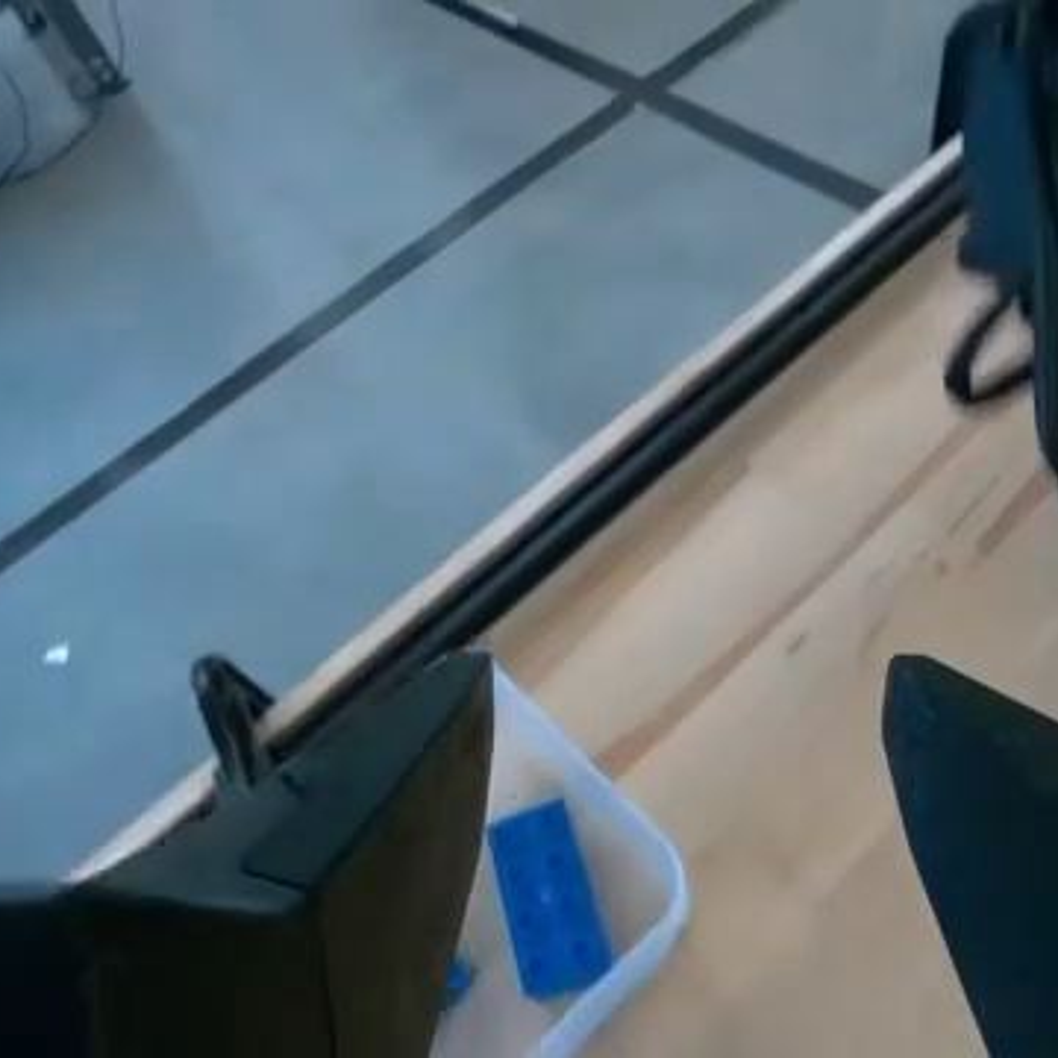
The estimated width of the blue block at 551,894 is 1.3 inches.
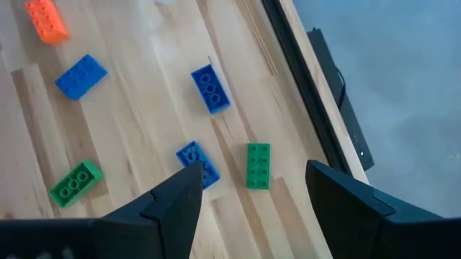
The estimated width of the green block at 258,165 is 1.3 inches.
